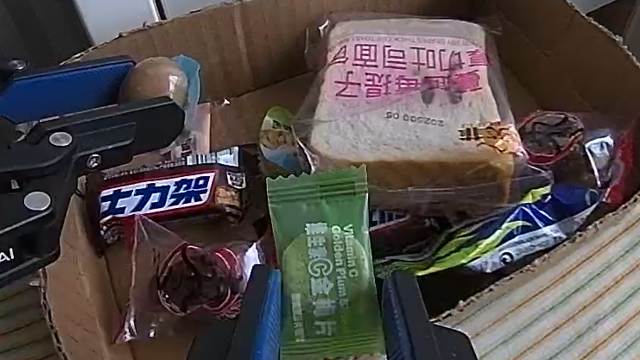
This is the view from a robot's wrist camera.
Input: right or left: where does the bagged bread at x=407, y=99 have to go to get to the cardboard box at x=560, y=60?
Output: right
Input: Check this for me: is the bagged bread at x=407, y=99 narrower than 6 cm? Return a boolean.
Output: false
